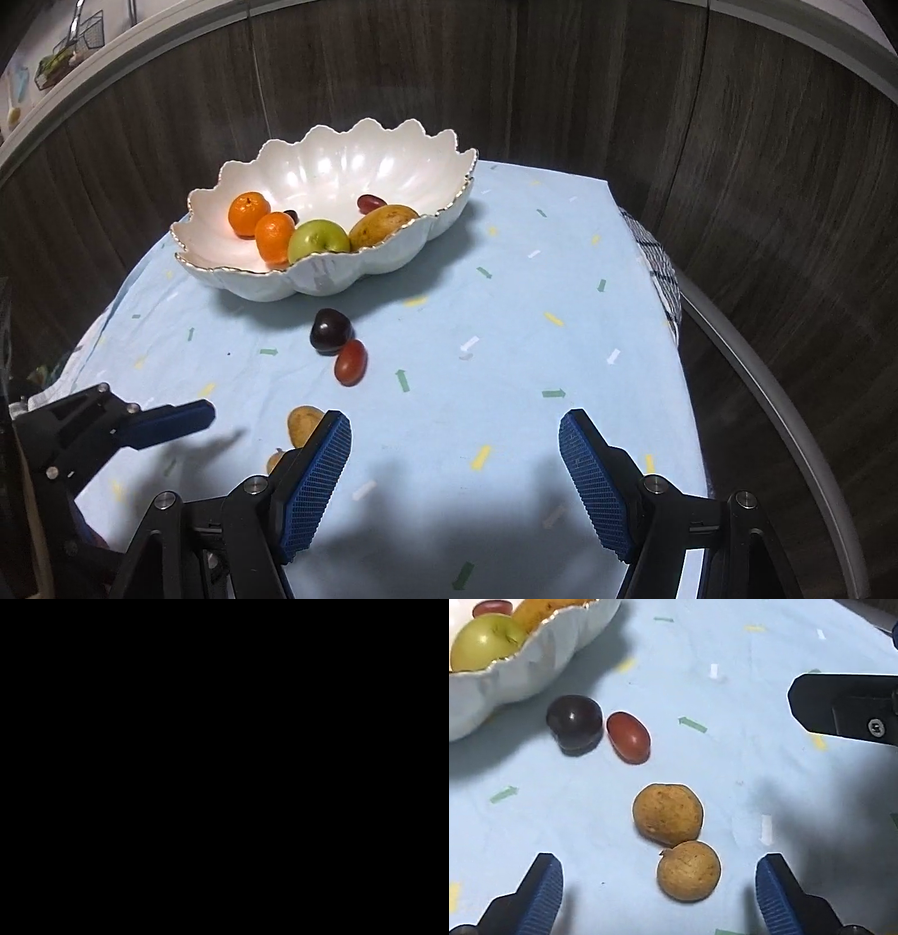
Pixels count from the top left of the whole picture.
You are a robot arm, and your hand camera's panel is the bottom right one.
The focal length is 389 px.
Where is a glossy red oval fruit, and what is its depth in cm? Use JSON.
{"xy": [629, 736], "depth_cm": 18.1}
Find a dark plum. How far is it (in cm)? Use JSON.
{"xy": [574, 723], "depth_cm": 18.1}
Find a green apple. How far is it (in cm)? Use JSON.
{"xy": [488, 640], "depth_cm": 18.2}
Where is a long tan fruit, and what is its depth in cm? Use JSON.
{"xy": [558, 599], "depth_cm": 20.1}
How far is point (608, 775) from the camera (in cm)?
18.0
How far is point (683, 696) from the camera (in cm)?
21.4
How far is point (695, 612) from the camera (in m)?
0.276
